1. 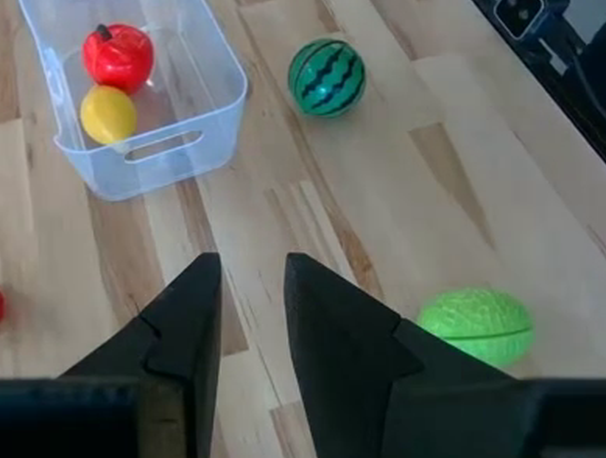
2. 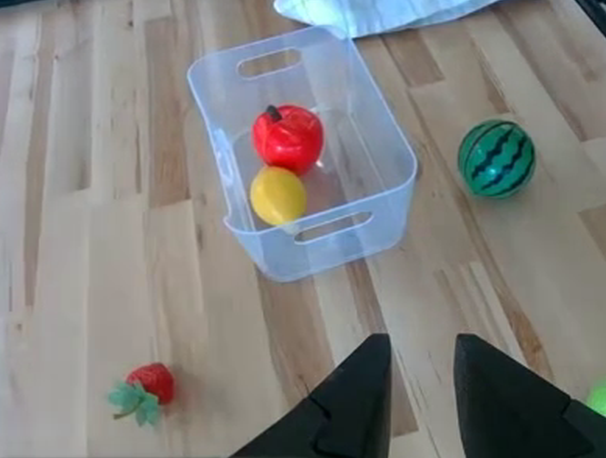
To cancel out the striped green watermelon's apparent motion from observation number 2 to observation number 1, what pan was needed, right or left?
left
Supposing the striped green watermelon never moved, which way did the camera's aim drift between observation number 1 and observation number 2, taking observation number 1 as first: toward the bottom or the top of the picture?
the top
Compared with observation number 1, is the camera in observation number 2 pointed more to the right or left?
left
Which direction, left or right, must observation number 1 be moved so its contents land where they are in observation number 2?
right
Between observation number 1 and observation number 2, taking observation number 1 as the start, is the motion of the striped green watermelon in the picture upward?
no
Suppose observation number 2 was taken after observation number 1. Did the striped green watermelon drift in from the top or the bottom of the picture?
the top
